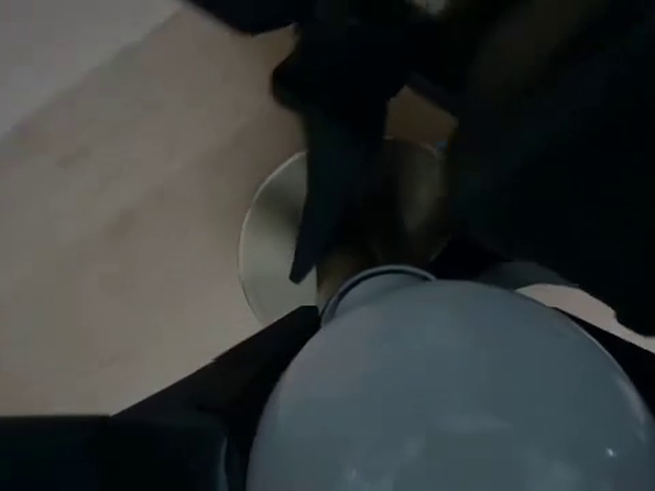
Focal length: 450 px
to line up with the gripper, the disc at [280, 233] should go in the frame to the right.
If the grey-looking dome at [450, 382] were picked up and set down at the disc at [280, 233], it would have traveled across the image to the left.
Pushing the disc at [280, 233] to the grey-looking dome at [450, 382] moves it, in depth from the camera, closer
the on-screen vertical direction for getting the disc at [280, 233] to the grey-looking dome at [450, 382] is down
